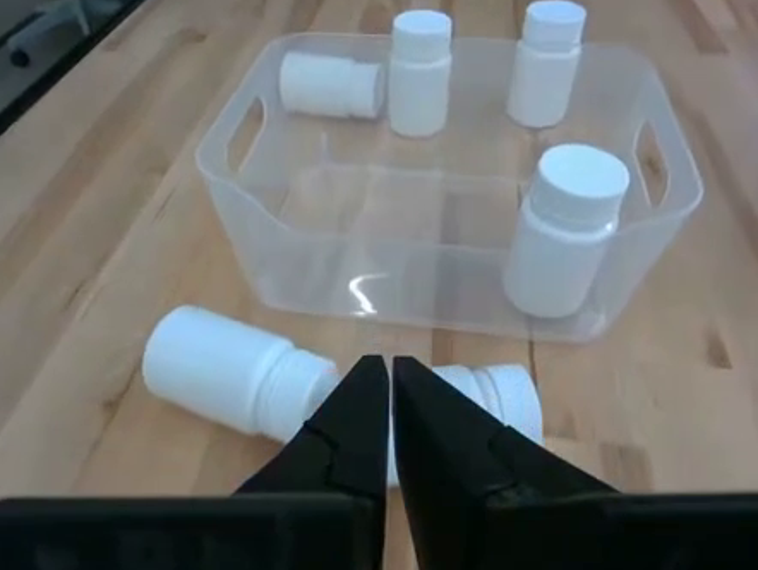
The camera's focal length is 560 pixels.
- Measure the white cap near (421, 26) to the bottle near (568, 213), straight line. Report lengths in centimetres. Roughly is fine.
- 18cm
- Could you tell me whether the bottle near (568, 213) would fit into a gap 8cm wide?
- yep
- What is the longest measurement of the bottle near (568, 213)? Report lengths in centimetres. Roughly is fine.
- 8cm
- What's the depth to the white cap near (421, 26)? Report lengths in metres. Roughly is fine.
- 0.34m
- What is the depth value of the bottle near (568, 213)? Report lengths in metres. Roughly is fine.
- 0.22m
